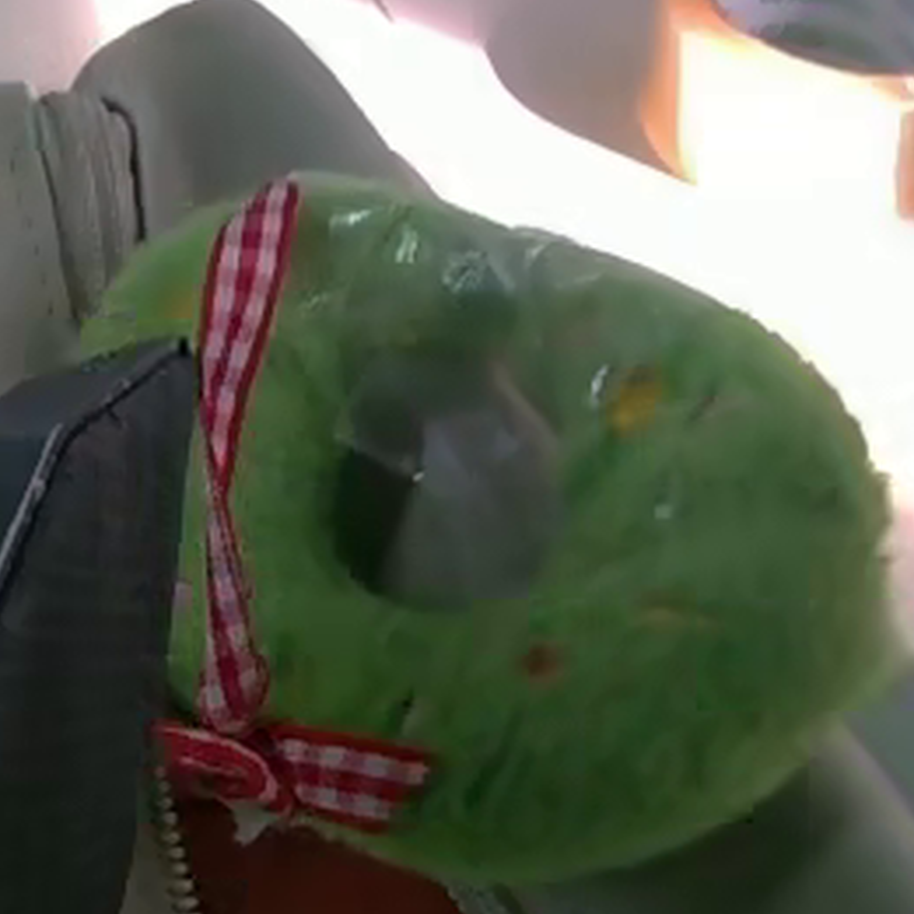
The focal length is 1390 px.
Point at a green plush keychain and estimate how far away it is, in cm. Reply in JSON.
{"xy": [530, 597], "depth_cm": 12.4}
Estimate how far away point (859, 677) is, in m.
0.119
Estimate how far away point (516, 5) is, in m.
0.485
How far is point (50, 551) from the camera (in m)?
0.070
